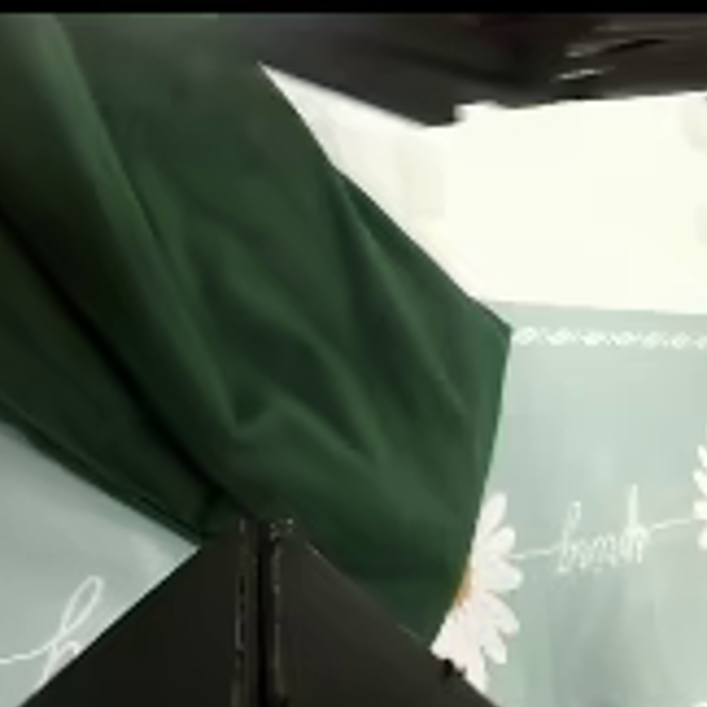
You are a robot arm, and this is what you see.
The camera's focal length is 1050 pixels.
- Which is nearer in depth, pixel (538, 189) or pixel (460, 429)?
[A] pixel (460, 429)
[B] pixel (538, 189)
- [A]
- Which is nearer in depth, pixel (416, 185) or pixel (172, 495)?
[A] pixel (172, 495)
[B] pixel (416, 185)
- [A]
- Which is nearer in depth, pixel (429, 464) or pixel (272, 408)?
[A] pixel (429, 464)
[B] pixel (272, 408)
- [B]
- What's the distance between pixel (604, 517) and pixel (538, 189)?
[A] 7 inches
[B] 16 inches
- [A]
- How far into the scene is pixel (604, 517), counting from the camera?
[A] 23 inches
[B] 12 inches
- [A]
- For the log: distance between pixel (429, 464) and pixel (172, 495)?
[A] 12 inches
[B] 25 inches
[C] 5 inches
[D] 3 inches
- [C]
